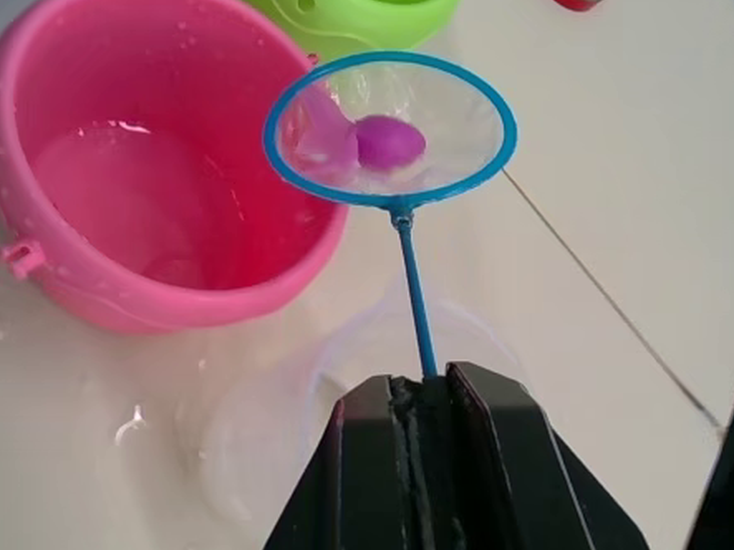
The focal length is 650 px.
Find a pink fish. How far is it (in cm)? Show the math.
Position in the image: (386, 141)
Endpoints: (285, 119), (397, 167)
Size in the image = sqrt((397 - 285)**2 + (167 - 119)**2) = 122 px
Actual size ~ 3.9 cm
Depth = focal length * actual size / size in the image = 650 * 3.9 / 122 = 20.8 cm
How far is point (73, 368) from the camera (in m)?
0.257
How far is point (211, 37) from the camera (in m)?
0.224
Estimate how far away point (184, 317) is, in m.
0.204
